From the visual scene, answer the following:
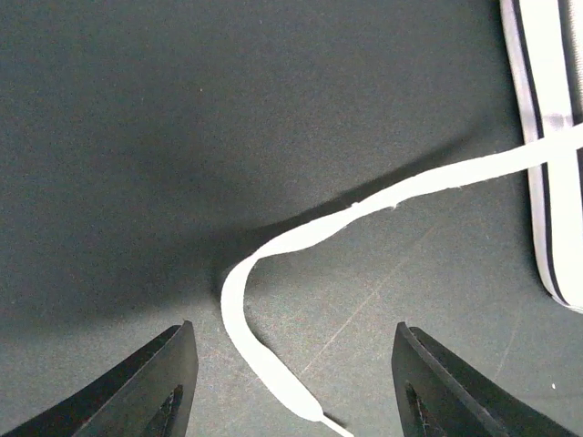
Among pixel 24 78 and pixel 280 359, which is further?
pixel 280 359

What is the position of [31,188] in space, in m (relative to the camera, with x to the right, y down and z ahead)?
(-0.086, -0.011, 0.117)

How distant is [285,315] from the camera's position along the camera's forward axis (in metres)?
0.147

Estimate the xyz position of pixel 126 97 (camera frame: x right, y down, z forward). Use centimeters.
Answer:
(-5.7, -4.2, 12.2)

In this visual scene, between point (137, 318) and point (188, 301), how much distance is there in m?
0.019

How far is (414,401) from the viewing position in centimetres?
8.1

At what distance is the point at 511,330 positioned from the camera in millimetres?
185

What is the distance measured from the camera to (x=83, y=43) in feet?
0.383

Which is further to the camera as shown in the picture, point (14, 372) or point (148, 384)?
point (14, 372)

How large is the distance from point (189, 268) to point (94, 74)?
74 mm

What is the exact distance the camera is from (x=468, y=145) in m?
0.166

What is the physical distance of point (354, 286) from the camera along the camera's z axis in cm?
15.5

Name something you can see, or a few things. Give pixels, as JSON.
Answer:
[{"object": "lace", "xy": [273, 364]}]

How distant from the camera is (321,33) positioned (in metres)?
0.140

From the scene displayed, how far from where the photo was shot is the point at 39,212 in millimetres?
118

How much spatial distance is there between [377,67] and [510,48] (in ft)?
0.215

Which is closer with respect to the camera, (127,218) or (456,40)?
(127,218)
